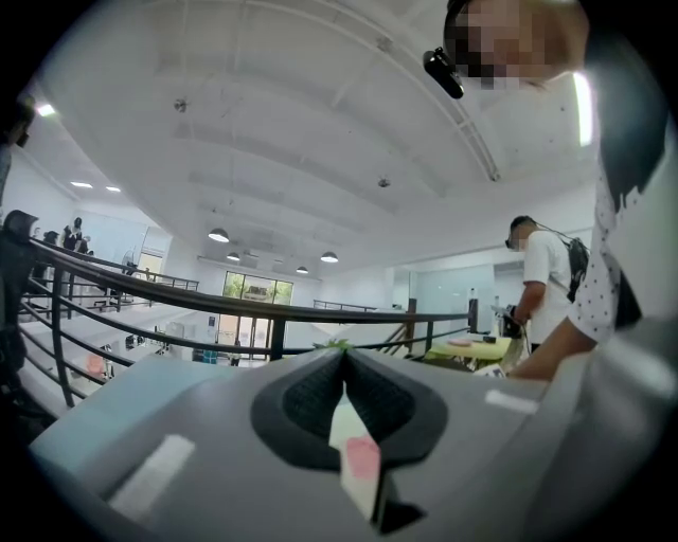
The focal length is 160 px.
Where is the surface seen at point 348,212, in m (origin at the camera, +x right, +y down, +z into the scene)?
(0.155, -1.823, 4.864)

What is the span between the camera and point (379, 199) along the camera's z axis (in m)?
4.123

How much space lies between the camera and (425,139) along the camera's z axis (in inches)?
82.92

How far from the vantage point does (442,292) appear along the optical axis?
4.857 meters

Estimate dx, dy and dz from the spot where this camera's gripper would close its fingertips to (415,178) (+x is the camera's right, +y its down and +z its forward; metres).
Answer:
(1.509, -1.972, 2.796)

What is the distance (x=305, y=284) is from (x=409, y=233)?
188.40 inches

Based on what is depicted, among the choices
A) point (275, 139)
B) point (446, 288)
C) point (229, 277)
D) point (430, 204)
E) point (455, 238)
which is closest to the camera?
point (275, 139)

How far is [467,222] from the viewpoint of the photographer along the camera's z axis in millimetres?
2866

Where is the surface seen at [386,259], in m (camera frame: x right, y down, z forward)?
(1.349, -0.317, 4.906)

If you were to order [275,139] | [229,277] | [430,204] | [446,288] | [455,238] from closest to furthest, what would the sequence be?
[275,139] < [455,238] < [430,204] < [446,288] < [229,277]

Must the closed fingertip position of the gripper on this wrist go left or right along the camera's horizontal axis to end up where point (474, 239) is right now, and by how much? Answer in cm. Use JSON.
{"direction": "right", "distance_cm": 272.4}

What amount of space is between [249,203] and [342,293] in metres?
4.764

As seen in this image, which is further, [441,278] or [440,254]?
[441,278]

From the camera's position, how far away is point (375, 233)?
5375 mm

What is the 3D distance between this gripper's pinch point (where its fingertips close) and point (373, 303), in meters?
5.421

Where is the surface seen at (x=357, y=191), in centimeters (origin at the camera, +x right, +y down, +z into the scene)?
(36.5, -199.9, 379.0)

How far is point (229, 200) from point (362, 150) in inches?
163.90

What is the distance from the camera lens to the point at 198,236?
16.855ft

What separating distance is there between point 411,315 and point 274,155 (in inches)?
148.35

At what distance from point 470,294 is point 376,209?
12.696 ft

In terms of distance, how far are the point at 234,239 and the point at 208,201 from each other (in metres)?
2.106

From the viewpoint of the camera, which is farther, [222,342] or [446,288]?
[222,342]

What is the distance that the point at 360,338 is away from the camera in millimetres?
2994

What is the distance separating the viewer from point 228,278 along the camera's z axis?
19.385 feet

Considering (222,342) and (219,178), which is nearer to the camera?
(219,178)

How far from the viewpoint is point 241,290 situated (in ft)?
19.945

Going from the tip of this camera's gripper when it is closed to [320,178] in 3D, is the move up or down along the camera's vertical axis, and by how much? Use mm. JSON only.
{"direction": "up", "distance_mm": 2136}
